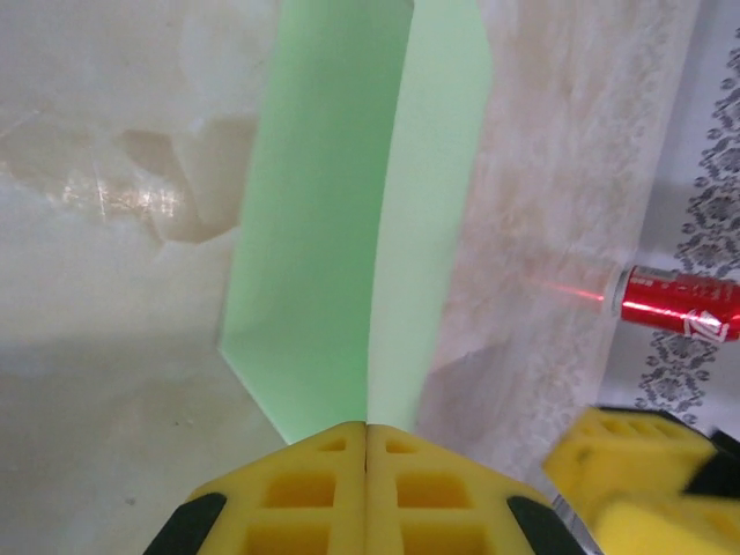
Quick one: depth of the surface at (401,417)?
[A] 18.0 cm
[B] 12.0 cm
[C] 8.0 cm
A
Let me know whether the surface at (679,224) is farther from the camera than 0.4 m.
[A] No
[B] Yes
B
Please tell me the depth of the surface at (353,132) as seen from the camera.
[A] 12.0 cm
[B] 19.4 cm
A
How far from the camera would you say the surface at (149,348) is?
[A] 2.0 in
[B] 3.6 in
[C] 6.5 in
B
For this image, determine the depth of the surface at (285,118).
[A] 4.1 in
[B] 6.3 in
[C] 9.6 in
A
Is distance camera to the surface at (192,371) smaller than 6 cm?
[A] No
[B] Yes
A
